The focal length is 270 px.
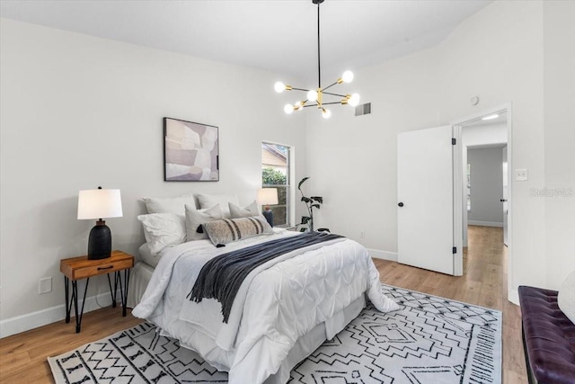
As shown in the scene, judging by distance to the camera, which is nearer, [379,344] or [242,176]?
[379,344]

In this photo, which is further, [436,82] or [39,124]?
[436,82]

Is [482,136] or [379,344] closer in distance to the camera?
[379,344]

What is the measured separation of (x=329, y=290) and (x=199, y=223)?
58.5 inches

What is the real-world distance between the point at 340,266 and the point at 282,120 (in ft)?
11.0

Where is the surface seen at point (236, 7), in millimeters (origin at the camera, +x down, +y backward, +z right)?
(-1892, -2783, -522)

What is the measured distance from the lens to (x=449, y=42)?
3773mm

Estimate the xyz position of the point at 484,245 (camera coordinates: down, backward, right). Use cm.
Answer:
(114, -584, 425)

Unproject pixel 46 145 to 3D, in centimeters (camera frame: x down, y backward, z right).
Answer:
(-44, -258, -230)

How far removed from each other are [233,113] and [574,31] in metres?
3.83

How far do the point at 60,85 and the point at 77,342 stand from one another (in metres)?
2.38

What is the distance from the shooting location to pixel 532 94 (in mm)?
2734

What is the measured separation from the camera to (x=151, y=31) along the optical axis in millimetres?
2963

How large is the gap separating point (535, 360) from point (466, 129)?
7.02m

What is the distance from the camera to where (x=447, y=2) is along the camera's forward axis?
2934mm

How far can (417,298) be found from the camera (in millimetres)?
3055

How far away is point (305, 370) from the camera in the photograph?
73.7 inches

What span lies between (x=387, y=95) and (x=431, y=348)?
3764mm

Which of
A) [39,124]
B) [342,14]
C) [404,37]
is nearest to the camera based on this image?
[39,124]

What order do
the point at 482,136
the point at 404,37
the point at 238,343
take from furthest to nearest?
the point at 482,136
the point at 404,37
the point at 238,343

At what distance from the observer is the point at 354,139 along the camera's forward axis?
491 cm

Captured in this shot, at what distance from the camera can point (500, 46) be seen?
3041 millimetres

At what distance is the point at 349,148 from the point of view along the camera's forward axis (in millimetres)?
4969
